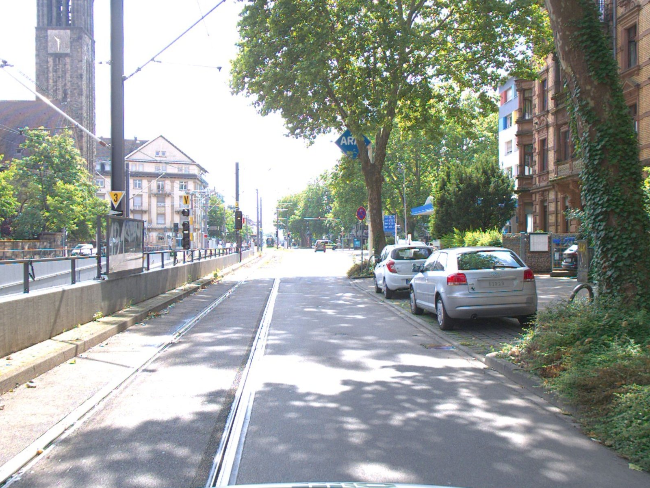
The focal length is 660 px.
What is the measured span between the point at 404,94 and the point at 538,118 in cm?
1863

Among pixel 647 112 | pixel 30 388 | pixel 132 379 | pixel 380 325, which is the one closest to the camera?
pixel 30 388

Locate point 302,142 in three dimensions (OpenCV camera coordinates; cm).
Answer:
(-132, -554, 3750)

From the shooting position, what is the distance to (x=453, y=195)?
40.4 m

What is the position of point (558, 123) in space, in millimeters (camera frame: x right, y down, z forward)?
(12835, -6270, 36289)

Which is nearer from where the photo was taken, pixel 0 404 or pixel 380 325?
pixel 0 404

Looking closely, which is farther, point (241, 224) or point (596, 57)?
point (241, 224)

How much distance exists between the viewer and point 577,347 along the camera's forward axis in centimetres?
696

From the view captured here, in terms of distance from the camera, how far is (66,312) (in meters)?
10.1

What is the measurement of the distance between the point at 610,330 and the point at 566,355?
1.79 feet

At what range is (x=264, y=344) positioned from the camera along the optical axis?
397 inches

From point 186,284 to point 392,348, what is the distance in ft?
44.3

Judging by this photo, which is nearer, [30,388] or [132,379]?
[30,388]

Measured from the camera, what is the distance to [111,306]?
499 inches

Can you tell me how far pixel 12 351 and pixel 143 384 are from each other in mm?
2099

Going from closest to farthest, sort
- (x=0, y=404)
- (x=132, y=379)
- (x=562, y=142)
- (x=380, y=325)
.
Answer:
(x=0, y=404), (x=132, y=379), (x=380, y=325), (x=562, y=142)

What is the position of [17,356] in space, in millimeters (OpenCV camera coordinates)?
(-3786, 1318, 8000)

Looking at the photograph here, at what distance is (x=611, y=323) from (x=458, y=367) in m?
1.93

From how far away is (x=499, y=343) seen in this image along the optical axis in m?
10.1

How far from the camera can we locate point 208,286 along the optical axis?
23156 mm

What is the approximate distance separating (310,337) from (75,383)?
4.31m

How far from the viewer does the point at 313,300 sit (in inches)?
701

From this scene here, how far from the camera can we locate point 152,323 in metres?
12.5
